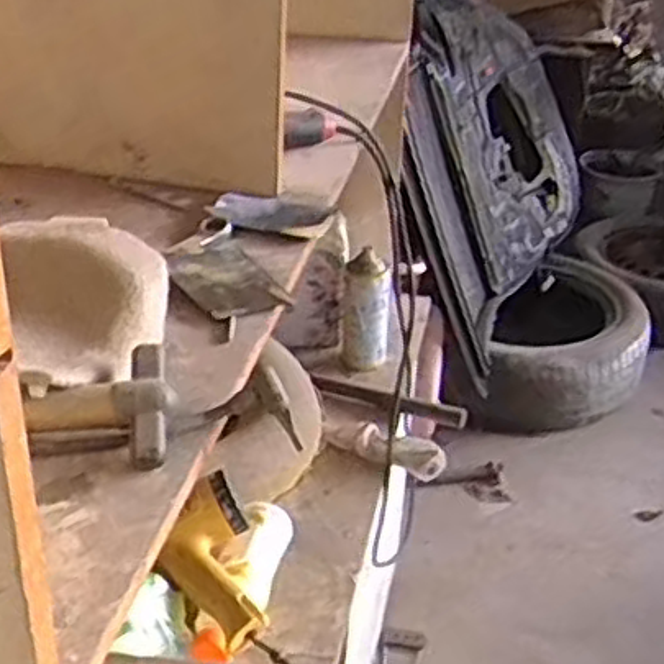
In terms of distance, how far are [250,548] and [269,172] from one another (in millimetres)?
390

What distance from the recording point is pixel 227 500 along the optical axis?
0.979 m

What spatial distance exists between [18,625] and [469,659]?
1.486 metres

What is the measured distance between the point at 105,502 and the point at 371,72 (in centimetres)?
81.5

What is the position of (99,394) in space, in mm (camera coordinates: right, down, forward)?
(-143, 38, 579)

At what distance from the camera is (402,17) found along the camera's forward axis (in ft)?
4.476

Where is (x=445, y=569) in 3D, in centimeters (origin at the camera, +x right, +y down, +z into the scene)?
(23.9, 50.5, 202.9)

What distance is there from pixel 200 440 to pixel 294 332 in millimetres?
868

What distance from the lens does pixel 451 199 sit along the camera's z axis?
7.578 feet

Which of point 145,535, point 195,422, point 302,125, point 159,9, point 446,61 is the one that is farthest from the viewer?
point 446,61

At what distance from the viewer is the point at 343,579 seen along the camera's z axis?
1.049m

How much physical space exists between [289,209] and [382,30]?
1.999 ft

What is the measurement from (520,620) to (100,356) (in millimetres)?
1494

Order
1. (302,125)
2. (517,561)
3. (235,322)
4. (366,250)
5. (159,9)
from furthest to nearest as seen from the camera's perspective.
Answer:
(517,561) > (366,250) > (302,125) > (159,9) > (235,322)

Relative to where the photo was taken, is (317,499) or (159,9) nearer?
(159,9)

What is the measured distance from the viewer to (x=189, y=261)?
798 millimetres

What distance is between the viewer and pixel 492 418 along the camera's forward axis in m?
2.205

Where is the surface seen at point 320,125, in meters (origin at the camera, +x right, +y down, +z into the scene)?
(-0.013, -0.217, 1.022)

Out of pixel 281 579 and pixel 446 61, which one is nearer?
pixel 281 579

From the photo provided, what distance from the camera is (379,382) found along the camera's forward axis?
138.8 centimetres

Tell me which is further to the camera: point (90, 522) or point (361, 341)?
point (361, 341)

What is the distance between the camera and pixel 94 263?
0.663 meters

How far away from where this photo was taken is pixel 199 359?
2.269ft
